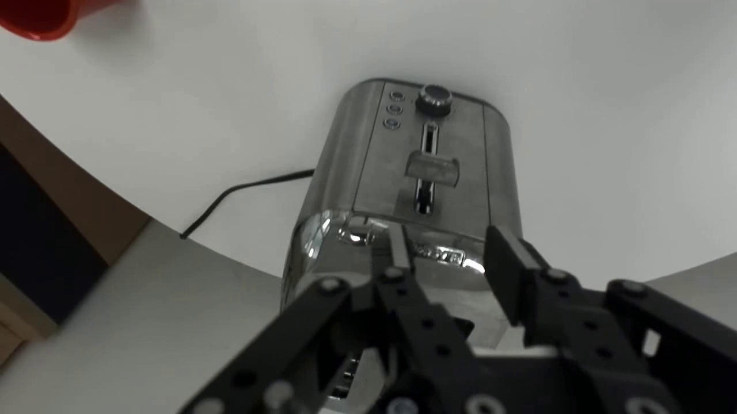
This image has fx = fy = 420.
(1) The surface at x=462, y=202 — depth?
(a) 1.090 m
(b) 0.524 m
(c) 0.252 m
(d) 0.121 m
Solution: (c)
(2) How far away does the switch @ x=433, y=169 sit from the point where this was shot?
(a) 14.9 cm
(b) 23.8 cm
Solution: (b)
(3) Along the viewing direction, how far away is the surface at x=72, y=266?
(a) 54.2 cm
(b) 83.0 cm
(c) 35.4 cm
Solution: (b)
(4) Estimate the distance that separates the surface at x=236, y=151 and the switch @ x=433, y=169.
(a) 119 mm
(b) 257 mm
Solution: (b)
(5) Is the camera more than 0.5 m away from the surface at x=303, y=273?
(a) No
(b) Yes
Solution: (a)
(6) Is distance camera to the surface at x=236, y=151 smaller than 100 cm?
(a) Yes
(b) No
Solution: (a)
